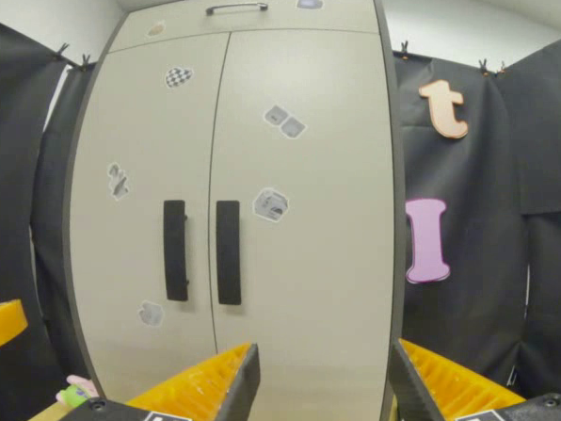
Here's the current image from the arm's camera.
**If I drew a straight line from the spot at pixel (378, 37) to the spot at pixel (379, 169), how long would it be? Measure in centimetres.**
roughly 27.3 centimetres

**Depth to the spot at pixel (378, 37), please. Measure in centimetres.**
About 41.2 centimetres from the camera.

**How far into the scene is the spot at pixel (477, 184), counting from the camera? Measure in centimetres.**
Approximately 91.8 centimetres.

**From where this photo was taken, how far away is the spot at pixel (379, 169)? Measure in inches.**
Somewhere near 15.3 inches.

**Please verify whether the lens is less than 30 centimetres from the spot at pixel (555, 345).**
No.

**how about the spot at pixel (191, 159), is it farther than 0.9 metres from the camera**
No.

